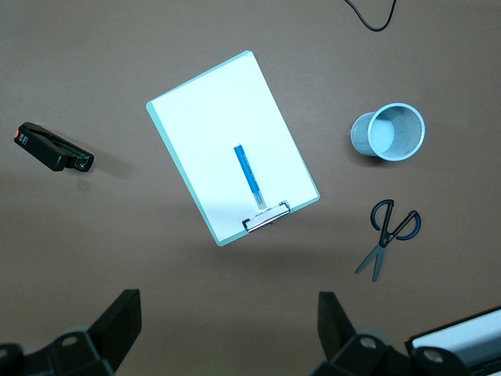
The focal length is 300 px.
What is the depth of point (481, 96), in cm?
55.2
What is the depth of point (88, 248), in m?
0.608
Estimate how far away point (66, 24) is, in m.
0.562
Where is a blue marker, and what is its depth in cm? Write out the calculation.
Pixel: (239, 149)
Edge pixels: (237, 146), (263, 208)
Size in the image = √((263 - 237)² + (208 - 146)²) = 67 px
Physical size ≈ 12.8 cm
Depth = focal length × physical size / size in the image = 300 × 12.8 / 67 = 57.3 cm
